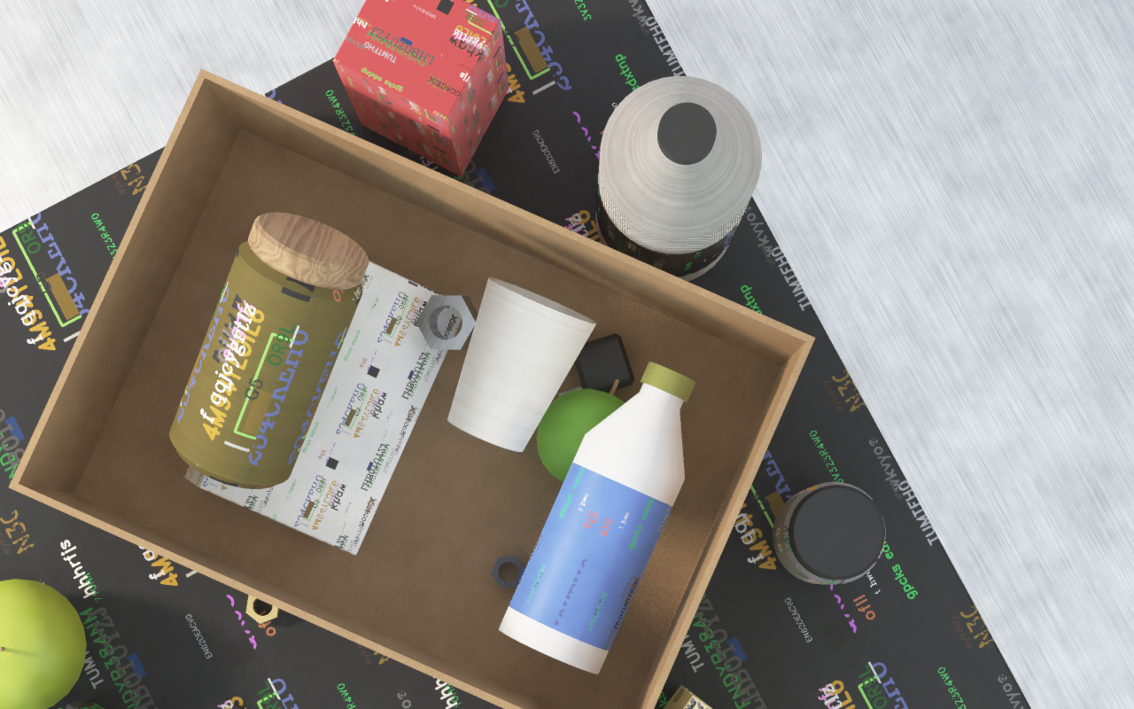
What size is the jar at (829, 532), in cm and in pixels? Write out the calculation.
Real span ≈ 5.9 cm
Opposite edges: (829, 482), (829, 583)
Span in pixels = 583 − 482 = 101 px
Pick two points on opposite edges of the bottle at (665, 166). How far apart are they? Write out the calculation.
Real span ≈ 8.6 cm
Opposite edges: (602, 139), (748, 203)
Span in pixels = √((748 − 602)² + (203 − 139)²) = 159 px
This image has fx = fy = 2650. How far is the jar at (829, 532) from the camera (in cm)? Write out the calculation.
Distance = focal length × real span ÷ span in pixels = 2650 × 5.9 ÷ 101 = 154.8 cm
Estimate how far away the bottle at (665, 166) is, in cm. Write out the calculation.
Distance = focal length × real span ÷ span in pixels = 2650 × 8.6 ÷ 159 = 143.3 cm
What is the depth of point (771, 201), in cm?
250.1
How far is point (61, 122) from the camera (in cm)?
250.8
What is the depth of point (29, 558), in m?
1.650
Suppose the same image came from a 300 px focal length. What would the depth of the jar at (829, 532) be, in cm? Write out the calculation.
Distance = focal length × real span ÷ span in pixels = 300 × 5.9 ÷ 101 = 17.5 cm
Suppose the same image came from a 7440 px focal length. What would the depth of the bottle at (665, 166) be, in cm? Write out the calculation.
Distance = focal length × real span ÷ span in pixels = 7440 × 8.6 ÷ 159 = 402.4 cm
